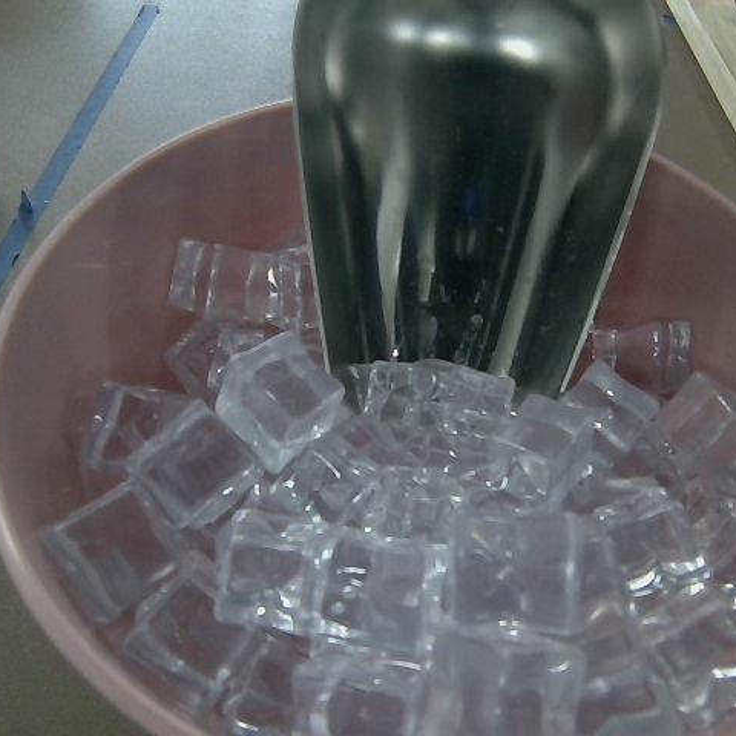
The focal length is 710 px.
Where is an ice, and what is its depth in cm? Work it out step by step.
Pixel: (302, 402)
Edge pixels: (237, 432), (313, 364)
Size in the image = √((313 - 237)² + (432 - 364)²) = 102 px
Physical size ≈ 2.5 cm
Depth = focal length · physical size / size in the image = 710 · 2.5 / 102 = 17.4 cm
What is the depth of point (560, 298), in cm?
19.3
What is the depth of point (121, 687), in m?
0.12
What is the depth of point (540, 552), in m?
0.15
